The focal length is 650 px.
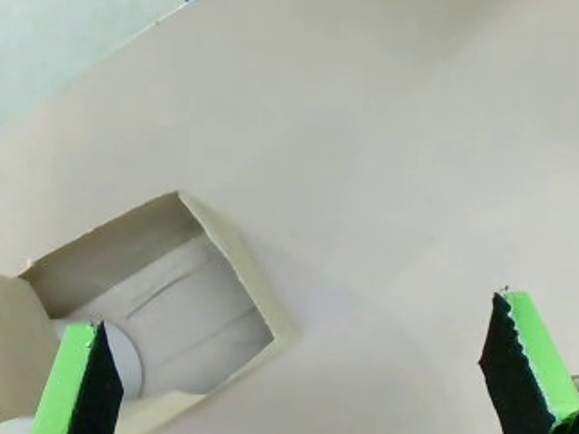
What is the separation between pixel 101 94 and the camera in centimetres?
41.2

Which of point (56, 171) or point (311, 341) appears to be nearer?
point (311, 341)

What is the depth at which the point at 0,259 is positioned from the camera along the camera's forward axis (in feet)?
1.30

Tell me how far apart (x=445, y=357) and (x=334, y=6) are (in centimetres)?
22.7

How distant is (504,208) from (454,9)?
0.13m

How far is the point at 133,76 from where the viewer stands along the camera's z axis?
41.2 cm

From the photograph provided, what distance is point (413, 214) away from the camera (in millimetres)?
367

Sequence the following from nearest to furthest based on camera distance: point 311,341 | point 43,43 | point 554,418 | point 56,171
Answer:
point 554,418 < point 311,341 < point 56,171 < point 43,43

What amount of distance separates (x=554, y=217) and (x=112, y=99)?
285 mm

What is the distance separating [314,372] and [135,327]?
0.355 ft

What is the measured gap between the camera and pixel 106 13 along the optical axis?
1461mm

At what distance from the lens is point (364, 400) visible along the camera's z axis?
349 mm

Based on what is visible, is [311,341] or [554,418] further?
[311,341]

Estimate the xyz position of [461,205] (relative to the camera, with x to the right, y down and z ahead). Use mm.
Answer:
(98, -6, 364)

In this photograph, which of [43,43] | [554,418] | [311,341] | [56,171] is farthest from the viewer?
[43,43]

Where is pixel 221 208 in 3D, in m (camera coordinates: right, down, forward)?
(-0.040, -0.005, 0.384)

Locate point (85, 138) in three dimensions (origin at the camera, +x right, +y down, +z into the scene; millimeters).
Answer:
(-132, -50, 406)

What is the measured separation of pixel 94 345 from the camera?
12.8 centimetres

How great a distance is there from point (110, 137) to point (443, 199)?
0.21 metres

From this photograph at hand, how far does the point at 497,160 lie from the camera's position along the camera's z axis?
0.37m

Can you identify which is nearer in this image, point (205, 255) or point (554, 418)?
point (554, 418)

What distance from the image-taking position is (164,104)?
404mm

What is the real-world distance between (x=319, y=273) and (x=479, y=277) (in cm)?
9.0
